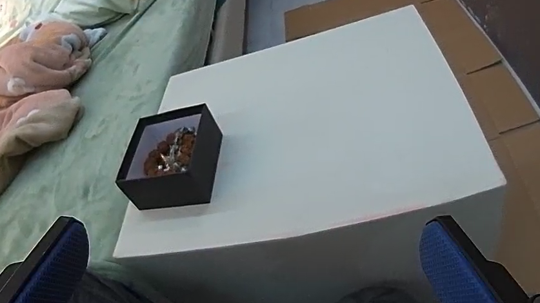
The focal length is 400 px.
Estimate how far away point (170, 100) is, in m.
0.652
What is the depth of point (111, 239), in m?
0.472
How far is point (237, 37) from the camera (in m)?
1.355
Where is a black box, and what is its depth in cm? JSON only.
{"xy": [194, 185], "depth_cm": 43.5}
